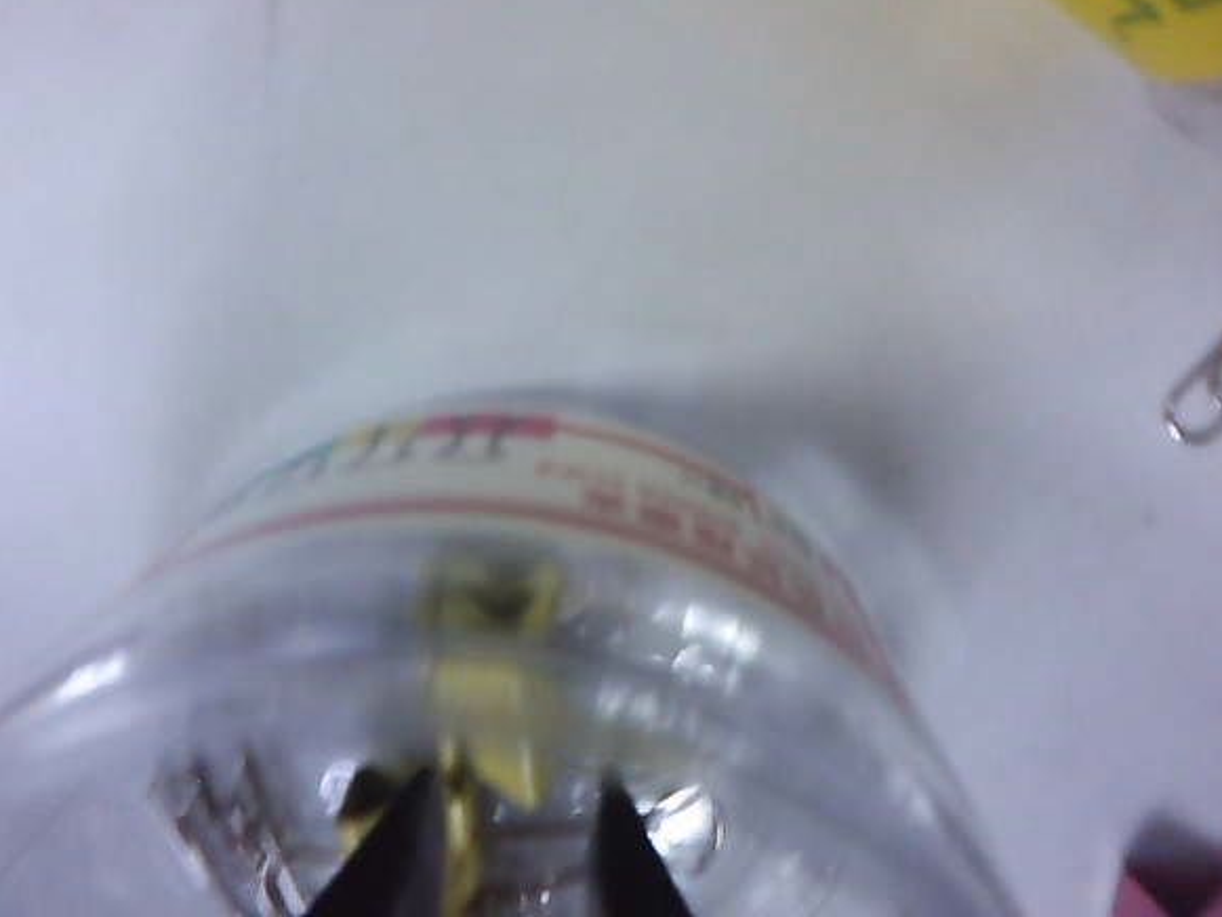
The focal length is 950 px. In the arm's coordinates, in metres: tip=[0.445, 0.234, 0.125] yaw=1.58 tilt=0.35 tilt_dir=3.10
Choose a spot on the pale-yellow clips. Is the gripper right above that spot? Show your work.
Pale-yellow clips: at (480, 718)
Going straight down, the gripper lands at: (541, 673)
Gap right in the picture ≈ -0.008 m
Gap up in the picture ≈ -0.007 m
Picture right, in the arm's axes = (cos(yaw), sin(yaw)) = (cos(1.58), sin(1.58)) = (-0.009, 1.000)
Picture up, in the arm's axes = (-sin(yaw), cos(yaw)) = (-1.000, -0.009)
Move = gap right × picture right + gap up × picture up = -0.008 × (-0.009, 1.000) + (-0.007) × (-1.000, -0.009) = (0.007, -0.008) m
New position = tip + move = (0.445, 0.234) + (0.007, -0.008) = (0.452, 0.226) m
Distance to move = √(0.007² + (-0.008)²) = 0.011 m
Lined up (within 0.02 m)? 0.011 < 0.02, so yes
